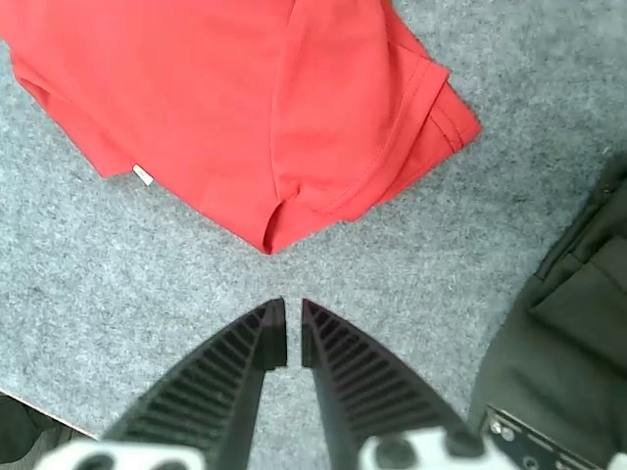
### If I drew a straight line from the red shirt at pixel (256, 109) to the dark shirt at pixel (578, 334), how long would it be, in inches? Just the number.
8.3

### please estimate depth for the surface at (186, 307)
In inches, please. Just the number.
10.8

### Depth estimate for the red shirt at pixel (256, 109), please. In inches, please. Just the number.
8.5

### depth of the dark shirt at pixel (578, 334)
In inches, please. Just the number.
9.5

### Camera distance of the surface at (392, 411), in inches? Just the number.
3.4

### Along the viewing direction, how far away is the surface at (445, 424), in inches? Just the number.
3.2

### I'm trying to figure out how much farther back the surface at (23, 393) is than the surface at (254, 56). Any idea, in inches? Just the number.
3.5

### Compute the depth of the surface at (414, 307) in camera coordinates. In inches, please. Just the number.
10.0

